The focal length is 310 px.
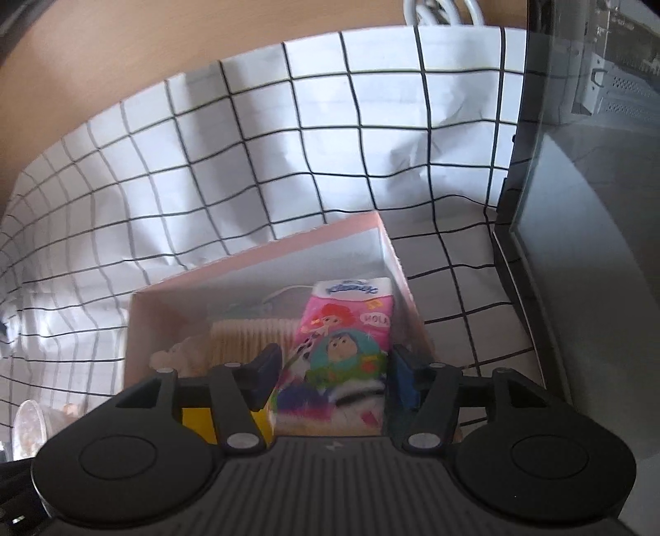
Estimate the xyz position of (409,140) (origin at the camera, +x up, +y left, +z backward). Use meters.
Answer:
(0.089, -0.048, -0.181)

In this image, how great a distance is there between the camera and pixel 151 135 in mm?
183

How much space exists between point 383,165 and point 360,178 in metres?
0.02

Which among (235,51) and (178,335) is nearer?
(235,51)

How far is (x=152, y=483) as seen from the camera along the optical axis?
4.0 cm

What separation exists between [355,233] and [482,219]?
0.389ft

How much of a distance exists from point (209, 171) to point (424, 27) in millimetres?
176

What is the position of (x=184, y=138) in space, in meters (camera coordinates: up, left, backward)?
(0.101, 0.108, -0.185)

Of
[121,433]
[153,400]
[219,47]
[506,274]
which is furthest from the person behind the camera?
[506,274]

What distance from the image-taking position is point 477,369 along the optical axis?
18.5cm

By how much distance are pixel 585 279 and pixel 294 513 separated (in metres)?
0.16

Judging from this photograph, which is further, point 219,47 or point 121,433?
point 219,47

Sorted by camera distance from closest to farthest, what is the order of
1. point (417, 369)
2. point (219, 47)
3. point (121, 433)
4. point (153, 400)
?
point (121, 433), point (153, 400), point (417, 369), point (219, 47)

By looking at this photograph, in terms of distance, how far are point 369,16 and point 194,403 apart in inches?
8.64

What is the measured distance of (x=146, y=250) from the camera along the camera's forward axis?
24.9 centimetres

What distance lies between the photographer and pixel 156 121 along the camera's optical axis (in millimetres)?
175

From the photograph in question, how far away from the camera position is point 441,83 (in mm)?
141

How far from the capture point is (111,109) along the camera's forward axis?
0.17 m

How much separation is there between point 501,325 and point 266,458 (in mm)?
194

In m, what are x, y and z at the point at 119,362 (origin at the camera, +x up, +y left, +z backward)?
(-0.085, 0.218, -0.247)

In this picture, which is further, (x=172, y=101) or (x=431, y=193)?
(x=431, y=193)

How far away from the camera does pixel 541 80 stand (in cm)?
10.8

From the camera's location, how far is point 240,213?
0.24m
